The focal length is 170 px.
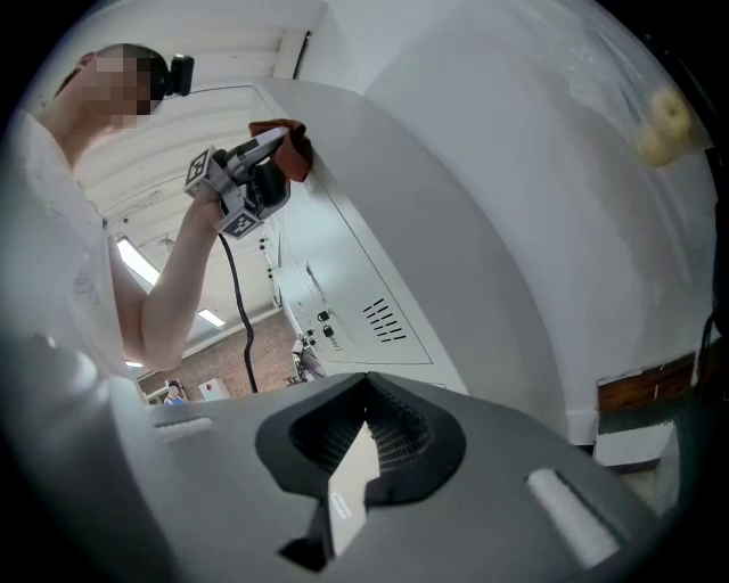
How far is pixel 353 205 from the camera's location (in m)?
0.188

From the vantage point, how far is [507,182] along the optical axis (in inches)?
12.19

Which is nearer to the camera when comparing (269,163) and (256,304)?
(269,163)

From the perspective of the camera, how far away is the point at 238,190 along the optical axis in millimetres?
192

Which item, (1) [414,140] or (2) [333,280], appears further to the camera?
(1) [414,140]

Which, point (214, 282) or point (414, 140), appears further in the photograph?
point (214, 282)

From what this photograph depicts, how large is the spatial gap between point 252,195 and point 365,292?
0.747 feet

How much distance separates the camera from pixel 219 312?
3.436 meters

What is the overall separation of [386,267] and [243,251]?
304.3 cm

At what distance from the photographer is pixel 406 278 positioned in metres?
0.176

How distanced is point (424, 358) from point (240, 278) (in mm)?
3801

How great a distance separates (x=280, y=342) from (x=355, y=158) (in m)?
5.486

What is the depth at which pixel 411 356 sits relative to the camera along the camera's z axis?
21.4 cm

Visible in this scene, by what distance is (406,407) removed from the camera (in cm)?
6.7

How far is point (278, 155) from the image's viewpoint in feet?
0.636

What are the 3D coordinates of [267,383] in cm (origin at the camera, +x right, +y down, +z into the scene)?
(-263.8, 250.8, 391.9)

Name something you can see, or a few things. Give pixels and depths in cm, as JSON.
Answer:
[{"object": "cloth", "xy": [293, 149], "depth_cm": 17.7}, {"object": "lockers", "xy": [375, 306], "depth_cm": 23.5}]

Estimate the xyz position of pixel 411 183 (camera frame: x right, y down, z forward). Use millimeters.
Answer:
(79, -182, 265)
